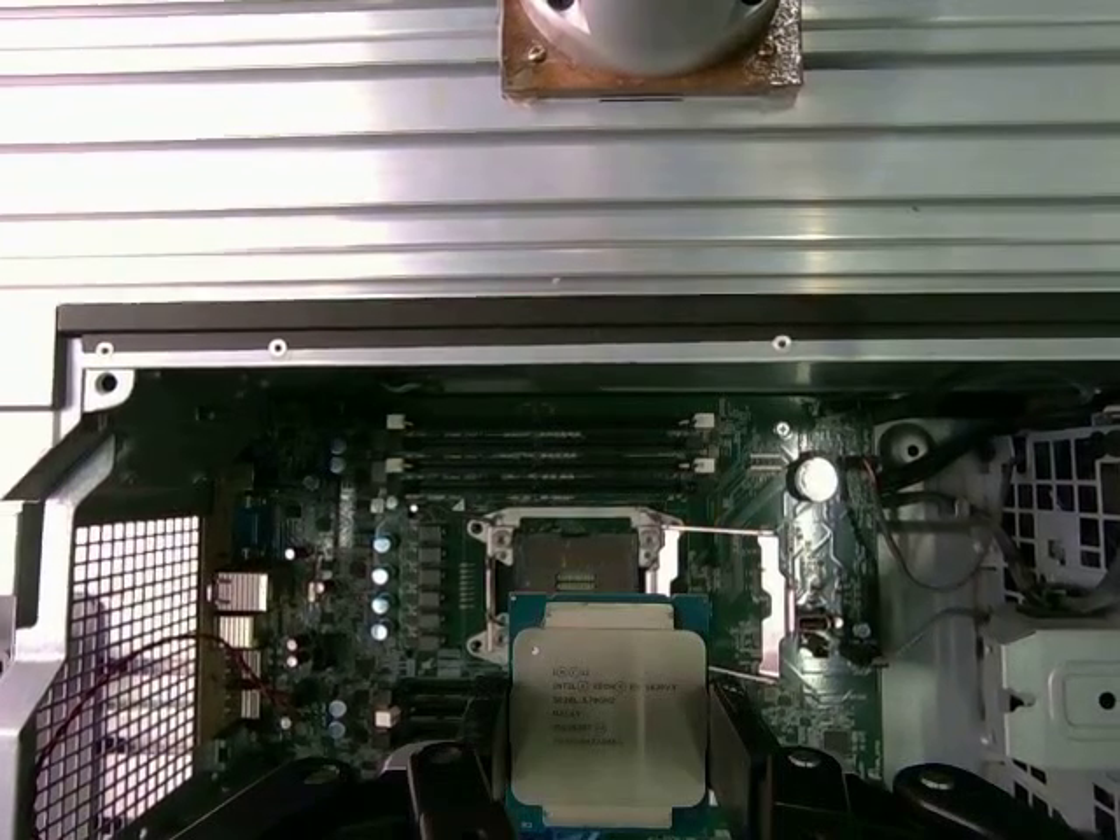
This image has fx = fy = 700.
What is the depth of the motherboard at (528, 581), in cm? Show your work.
True size ≈ 30.2 cm
Edges: (216, 579), (875, 584)
Size in pixels = sqrt((875 - 216)^2 + (584 - 579)^2) = 659 px
Depth = focal length * true size / size in pixels = 700 * 30.2 / 659 = 32.1 cm
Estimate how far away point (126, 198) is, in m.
0.378
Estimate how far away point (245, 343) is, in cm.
19.1
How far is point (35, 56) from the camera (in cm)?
38.7
